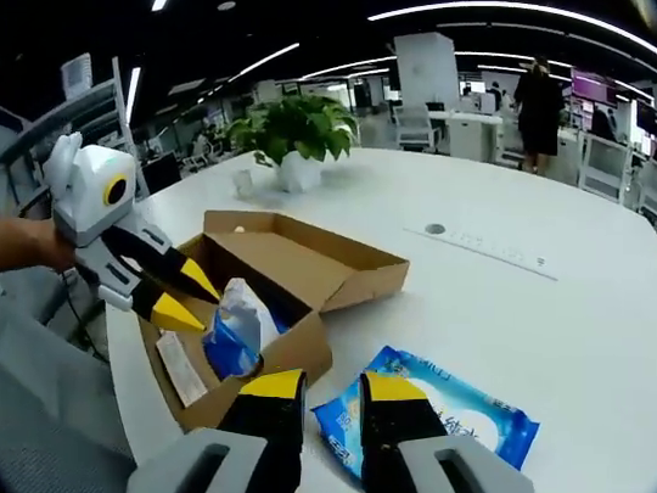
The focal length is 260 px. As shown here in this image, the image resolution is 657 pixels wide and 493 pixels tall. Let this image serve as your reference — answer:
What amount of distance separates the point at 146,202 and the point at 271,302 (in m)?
1.38

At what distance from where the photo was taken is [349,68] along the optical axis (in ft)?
16.84

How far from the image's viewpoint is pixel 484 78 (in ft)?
13.80

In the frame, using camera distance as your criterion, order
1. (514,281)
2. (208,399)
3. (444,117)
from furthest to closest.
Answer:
(444,117) → (514,281) → (208,399)

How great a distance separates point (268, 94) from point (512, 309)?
675.5cm

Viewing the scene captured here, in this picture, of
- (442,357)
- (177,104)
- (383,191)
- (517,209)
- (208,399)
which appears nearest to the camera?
(208,399)

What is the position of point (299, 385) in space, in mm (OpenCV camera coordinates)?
(-11, 53, 88)

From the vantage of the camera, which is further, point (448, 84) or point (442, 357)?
point (448, 84)

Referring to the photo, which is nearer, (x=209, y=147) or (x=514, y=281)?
(x=514, y=281)

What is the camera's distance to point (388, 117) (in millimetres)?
4881

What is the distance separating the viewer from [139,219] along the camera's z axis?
0.656ft

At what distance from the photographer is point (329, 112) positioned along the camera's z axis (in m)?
0.64

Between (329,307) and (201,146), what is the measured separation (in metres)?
6.03

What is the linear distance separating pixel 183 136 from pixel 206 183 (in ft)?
17.51

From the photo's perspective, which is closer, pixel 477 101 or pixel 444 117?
pixel 444 117

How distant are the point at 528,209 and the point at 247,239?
2.042 ft

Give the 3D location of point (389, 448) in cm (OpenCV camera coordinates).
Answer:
(1.7, 5.4, 5.2)

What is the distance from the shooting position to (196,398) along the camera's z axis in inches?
6.72

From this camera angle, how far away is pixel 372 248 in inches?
13.98

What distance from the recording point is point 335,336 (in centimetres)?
29.5

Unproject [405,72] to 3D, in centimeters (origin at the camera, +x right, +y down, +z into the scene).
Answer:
(164.6, -375.5, 444.5)

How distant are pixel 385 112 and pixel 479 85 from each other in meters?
2.46

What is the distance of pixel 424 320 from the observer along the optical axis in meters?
0.29
